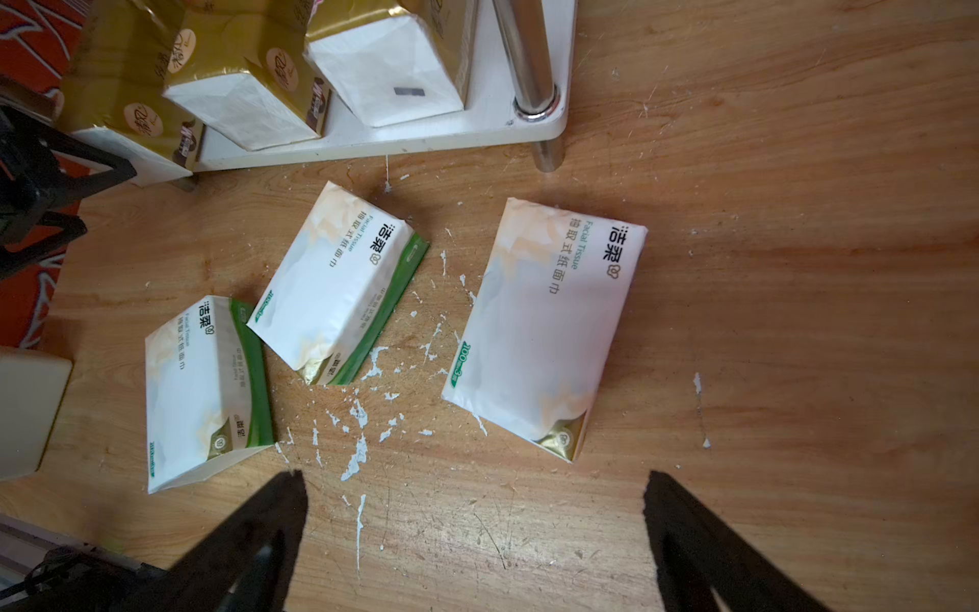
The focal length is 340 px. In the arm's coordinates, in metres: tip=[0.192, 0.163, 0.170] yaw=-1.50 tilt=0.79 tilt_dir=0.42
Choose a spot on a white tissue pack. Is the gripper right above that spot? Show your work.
White tissue pack: pixel (532, 353)
Going straight down, the gripper lands at: (543, 447)
Offset right in the image: about -0.004 m
Offset up in the image: about 0.048 m
Image right, in the arm's axes = (cos(yaw), sin(yaw)) = (cos(-1.50), sin(-1.50)) = (0.071, -0.997)
Image up, in the arm's axes = (-sin(yaw), cos(yaw)) = (0.997, 0.071)
Move = offset right * image right + offset up * image up = -0.004 * (0.071, -0.997) + 0.048 * (0.997, 0.071) = (0.048, 0.007) m
Target = tip + move = (0.192, 0.163) + (0.048, 0.007) = (0.240, 0.170) m
Distance to move = sqrt(0.048^2 + 0.007^2) = 0.049 m
Lined up (within 0.02 m)? 0.049 >= 0.02, so no
